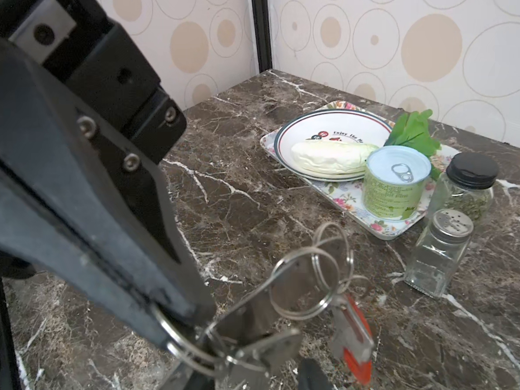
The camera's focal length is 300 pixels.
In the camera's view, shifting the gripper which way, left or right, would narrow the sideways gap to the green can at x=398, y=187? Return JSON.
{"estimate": "right"}
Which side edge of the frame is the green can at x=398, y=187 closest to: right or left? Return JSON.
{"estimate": "right"}
